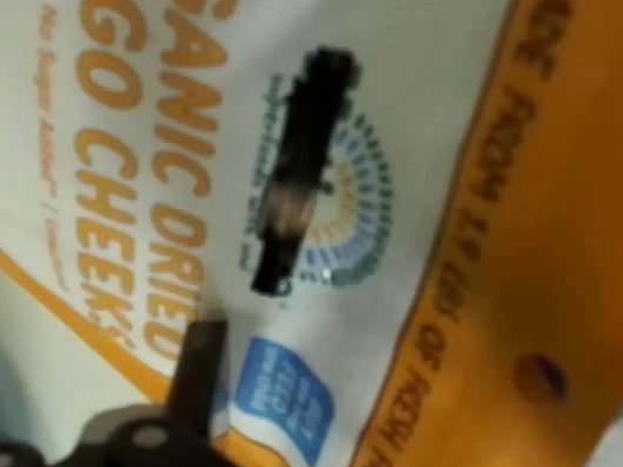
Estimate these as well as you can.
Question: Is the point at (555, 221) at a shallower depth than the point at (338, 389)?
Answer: Yes

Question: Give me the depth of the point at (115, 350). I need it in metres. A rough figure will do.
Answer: 0.17

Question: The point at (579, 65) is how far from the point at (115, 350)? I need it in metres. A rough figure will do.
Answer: 0.11

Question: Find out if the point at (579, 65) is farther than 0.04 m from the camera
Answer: Yes

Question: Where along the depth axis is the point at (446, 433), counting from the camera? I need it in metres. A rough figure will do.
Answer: 0.12

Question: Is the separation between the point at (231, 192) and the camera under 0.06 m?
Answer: No

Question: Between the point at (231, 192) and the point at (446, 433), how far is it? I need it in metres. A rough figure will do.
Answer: 0.05

